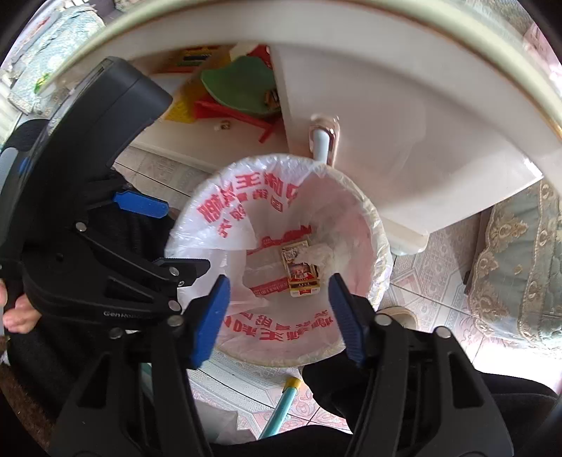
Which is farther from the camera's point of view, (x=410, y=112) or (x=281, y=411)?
(x=281, y=411)

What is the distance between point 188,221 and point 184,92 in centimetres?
32.1

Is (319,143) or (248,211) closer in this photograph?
(319,143)

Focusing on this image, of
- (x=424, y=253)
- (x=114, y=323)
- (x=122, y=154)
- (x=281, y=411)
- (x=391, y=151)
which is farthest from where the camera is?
(x=122, y=154)

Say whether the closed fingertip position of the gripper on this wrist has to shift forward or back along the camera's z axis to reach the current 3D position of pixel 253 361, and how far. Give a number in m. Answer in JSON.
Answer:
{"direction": "forward", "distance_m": 0.076}

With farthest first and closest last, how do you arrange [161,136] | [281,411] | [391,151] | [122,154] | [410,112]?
1. [122,154]
2. [161,136]
3. [281,411]
4. [391,151]
5. [410,112]

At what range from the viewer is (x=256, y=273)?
44.3cm

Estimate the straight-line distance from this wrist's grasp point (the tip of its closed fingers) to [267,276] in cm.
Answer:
33.1

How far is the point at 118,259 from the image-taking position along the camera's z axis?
87 mm

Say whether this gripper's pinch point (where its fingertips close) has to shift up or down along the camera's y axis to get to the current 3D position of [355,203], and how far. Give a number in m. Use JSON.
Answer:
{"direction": "up", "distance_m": 0.062}

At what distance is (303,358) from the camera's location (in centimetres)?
20.1

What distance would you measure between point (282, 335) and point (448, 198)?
29.1 cm

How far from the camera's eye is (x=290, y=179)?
0.872ft

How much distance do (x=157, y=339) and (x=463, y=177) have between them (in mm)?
265

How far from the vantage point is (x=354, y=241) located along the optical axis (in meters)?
0.28

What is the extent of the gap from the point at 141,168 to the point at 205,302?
2.325 feet

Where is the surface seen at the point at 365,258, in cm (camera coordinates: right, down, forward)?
(9.9, 3.9, 24.1)

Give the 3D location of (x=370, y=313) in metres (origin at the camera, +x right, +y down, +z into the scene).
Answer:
(0.038, 0.037, 0.080)

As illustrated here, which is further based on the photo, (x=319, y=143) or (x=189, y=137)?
(x=189, y=137)

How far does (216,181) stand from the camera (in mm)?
260

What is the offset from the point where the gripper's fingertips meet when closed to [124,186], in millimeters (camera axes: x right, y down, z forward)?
(-129, -68, 11)

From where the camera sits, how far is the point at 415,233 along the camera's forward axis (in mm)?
346

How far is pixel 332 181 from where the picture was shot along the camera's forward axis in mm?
246

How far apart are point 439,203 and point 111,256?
327mm

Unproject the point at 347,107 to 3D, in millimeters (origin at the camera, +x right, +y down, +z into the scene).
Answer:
(58, -105, 165)

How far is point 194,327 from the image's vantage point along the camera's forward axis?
7.3cm

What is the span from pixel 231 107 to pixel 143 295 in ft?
1.15
